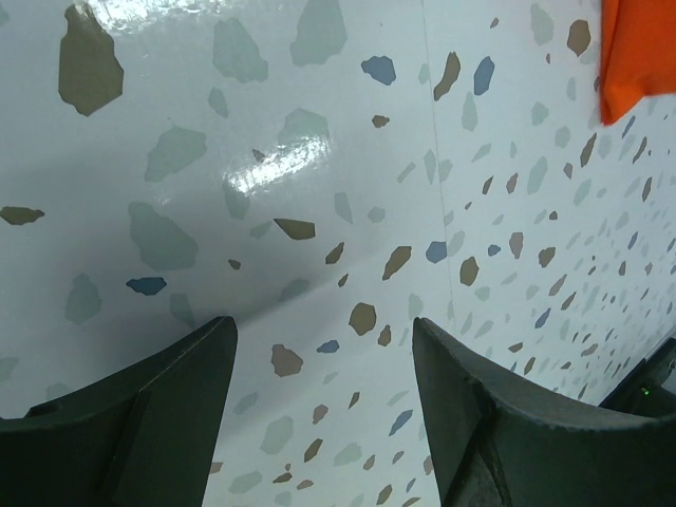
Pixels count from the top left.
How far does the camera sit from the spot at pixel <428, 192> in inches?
7.3 in
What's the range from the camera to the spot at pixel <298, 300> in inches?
6.5 in
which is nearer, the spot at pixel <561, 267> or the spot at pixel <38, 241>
The spot at pixel <38, 241>
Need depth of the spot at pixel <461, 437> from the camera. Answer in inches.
3.5 in
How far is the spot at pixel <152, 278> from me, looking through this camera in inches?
5.1 in
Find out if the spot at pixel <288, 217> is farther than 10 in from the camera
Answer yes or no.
No
